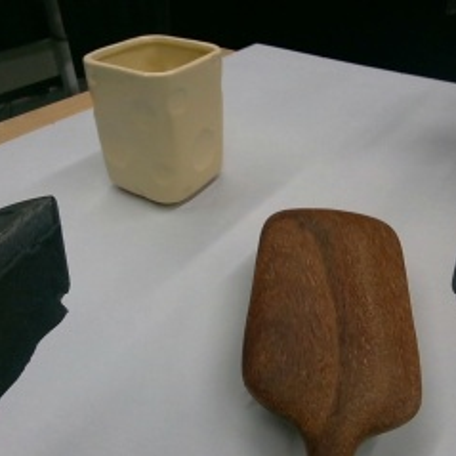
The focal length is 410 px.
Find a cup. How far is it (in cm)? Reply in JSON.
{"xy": [153, 107], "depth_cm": 27.9}
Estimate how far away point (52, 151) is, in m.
0.410
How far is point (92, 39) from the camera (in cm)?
180.7
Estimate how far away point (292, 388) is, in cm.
17.3
